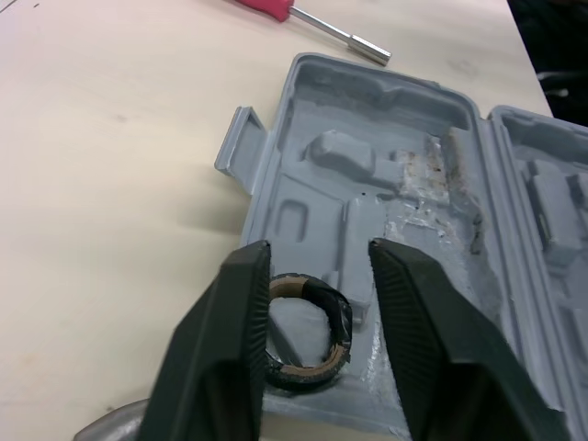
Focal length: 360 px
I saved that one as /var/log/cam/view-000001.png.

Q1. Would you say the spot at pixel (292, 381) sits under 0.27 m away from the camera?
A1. Yes

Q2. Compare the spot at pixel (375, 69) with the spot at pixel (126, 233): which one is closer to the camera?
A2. spot at pixel (126, 233)

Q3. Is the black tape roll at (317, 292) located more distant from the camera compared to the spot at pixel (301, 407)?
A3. Yes

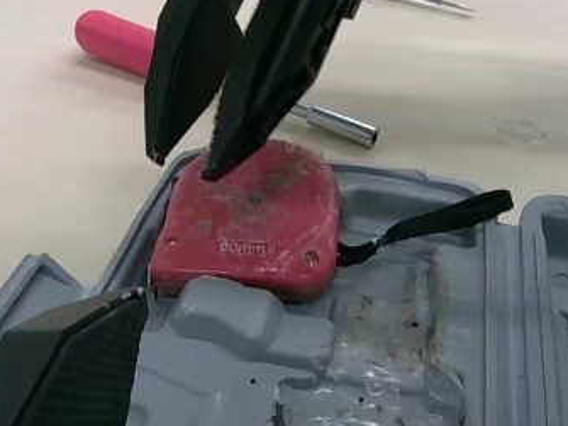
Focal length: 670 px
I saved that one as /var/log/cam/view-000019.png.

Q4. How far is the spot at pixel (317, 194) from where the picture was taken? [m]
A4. 0.228

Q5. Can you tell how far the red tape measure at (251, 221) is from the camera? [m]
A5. 0.221

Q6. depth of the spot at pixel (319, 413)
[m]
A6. 0.178

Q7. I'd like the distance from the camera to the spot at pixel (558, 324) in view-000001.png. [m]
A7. 0.147

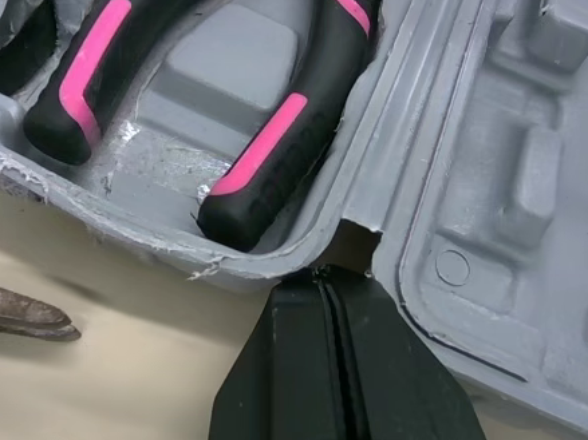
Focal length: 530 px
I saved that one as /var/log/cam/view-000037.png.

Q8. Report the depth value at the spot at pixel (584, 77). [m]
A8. 0.138

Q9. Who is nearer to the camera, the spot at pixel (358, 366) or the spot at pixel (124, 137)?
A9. spot at pixel (358, 366)

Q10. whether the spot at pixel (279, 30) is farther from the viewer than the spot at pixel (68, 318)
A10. Yes

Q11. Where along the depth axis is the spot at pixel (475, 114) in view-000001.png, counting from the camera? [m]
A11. 0.221

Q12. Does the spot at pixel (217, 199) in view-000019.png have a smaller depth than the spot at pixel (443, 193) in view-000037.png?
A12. No

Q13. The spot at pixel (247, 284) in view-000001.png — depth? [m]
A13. 0.073

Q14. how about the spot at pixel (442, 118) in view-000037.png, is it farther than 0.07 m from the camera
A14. Yes

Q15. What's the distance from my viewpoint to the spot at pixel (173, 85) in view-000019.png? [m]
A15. 0.193

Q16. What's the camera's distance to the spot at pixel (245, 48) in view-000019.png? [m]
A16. 0.189

